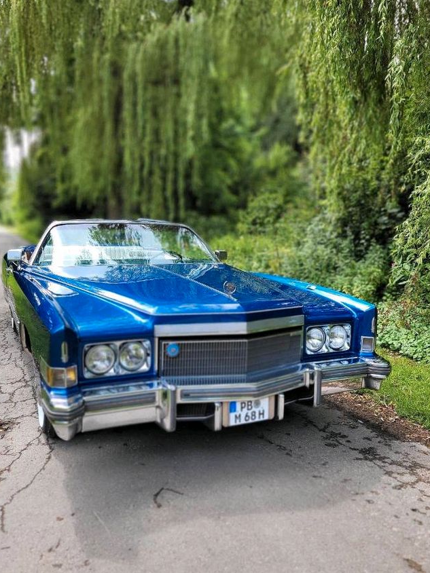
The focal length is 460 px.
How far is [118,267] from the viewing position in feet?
13.9

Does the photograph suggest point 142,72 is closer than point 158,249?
No

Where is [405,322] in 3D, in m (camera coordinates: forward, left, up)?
(5.91, -2.39, -0.45)

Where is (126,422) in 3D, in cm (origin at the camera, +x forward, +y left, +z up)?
(286, 55, -84)

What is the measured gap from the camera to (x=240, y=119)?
19478mm

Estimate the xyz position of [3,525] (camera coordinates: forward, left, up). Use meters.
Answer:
(2.59, 1.19, -1.34)

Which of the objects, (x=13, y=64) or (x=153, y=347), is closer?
(x=153, y=347)

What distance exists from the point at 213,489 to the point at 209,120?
536 inches

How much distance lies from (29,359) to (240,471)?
3083 mm

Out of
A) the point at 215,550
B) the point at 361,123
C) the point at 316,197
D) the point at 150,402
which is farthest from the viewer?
the point at 316,197

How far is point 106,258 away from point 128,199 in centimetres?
998

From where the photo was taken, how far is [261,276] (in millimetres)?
4720

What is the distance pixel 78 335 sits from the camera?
286 cm

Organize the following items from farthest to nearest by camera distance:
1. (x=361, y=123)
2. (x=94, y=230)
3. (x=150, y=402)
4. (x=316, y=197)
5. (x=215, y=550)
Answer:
(x=316, y=197) > (x=361, y=123) > (x=94, y=230) > (x=150, y=402) > (x=215, y=550)

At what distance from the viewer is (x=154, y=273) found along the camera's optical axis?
13.3 ft

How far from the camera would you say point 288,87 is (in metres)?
16.5

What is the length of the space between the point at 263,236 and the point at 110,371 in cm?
876

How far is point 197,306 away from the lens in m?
3.12

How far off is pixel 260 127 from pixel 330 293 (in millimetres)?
20288

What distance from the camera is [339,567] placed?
232cm

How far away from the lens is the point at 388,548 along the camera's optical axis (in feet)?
8.04

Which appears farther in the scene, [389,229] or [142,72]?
[142,72]

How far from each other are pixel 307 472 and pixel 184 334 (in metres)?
1.25
